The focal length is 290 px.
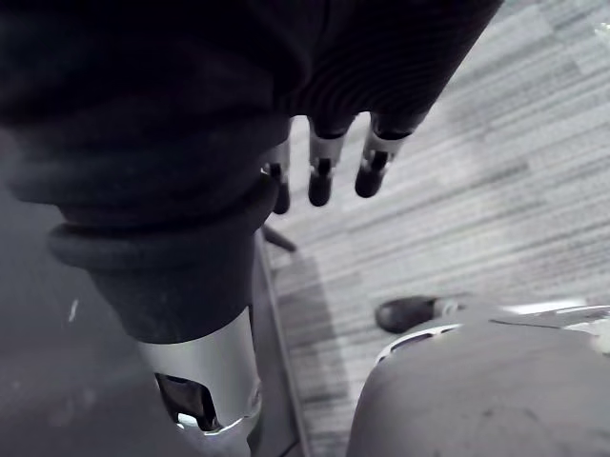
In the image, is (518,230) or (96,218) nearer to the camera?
(96,218)

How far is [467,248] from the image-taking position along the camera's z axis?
1.738 feet

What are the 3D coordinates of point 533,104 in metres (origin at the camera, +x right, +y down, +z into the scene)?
(0.430, -0.249, 0.526)

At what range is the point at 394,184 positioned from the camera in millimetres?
617

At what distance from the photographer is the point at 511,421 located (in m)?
0.086

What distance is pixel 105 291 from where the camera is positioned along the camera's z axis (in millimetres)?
62

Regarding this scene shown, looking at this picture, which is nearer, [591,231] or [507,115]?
[591,231]

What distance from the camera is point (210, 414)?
7.6cm

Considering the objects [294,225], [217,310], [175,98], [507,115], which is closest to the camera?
[175,98]

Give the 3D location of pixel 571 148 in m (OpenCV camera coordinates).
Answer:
(0.463, -0.156, 0.486)

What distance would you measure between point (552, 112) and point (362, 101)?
63.7cm

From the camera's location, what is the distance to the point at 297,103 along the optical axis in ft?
0.241

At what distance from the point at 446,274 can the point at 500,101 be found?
1.151 ft

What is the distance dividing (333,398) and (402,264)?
30.9cm

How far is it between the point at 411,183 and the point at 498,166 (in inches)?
5.94

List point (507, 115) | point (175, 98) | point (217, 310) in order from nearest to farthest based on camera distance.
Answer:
point (175, 98)
point (217, 310)
point (507, 115)

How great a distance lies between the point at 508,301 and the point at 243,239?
0.571 metres

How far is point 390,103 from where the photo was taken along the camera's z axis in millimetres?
85

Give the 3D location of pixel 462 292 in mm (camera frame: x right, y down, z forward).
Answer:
(295, 97, 521)

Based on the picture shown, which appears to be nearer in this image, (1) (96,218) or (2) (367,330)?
(1) (96,218)

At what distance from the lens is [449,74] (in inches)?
3.09

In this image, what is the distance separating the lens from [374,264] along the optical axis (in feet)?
1.982

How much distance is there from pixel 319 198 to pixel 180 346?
124 millimetres
